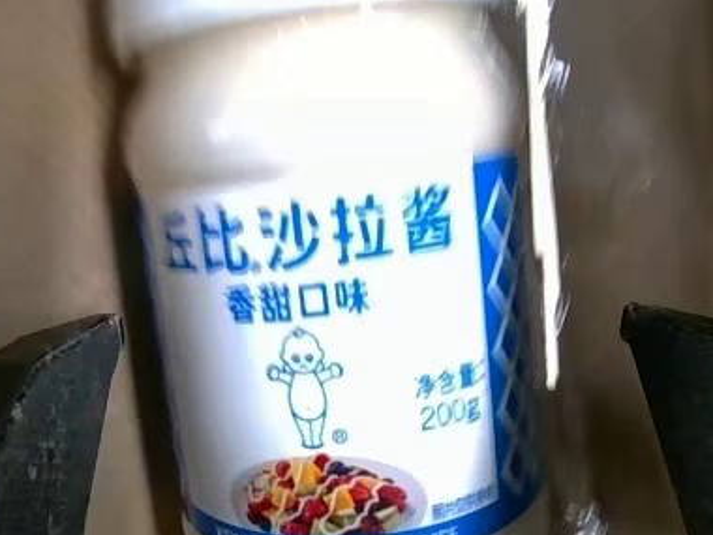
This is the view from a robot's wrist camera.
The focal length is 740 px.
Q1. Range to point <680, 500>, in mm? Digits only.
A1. 95

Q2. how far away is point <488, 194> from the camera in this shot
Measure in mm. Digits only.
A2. 97

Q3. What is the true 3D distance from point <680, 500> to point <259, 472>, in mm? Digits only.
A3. 54

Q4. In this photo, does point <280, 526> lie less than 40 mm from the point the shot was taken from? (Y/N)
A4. N

